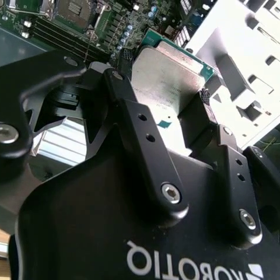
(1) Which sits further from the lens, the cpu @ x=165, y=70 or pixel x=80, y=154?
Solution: pixel x=80, y=154
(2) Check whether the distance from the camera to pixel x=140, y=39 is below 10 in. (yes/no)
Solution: No.
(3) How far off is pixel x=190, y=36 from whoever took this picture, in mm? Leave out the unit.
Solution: 280
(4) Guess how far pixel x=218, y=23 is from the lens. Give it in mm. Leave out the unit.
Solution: 254
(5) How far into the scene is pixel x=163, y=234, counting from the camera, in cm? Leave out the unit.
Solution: 6.7
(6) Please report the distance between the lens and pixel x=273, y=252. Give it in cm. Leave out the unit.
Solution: 8.1
